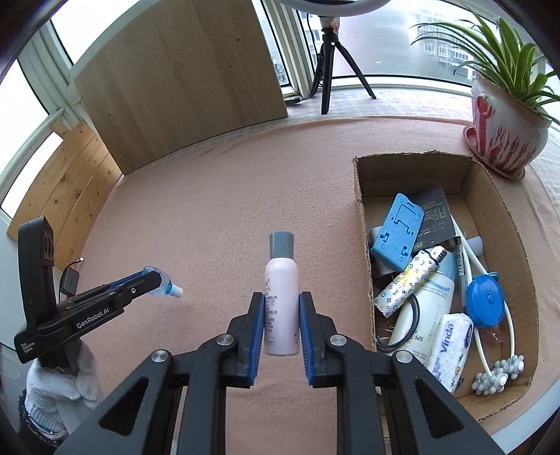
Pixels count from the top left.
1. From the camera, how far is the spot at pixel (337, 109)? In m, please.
approximately 0.389 m
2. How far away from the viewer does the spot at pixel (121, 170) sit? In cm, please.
approximately 53.2 cm
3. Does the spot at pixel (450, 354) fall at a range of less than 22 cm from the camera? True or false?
true
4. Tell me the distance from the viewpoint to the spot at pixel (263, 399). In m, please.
approximately 0.173 m
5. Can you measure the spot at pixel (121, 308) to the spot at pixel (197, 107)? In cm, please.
approximately 45.2 cm
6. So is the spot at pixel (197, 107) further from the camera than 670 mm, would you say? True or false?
false
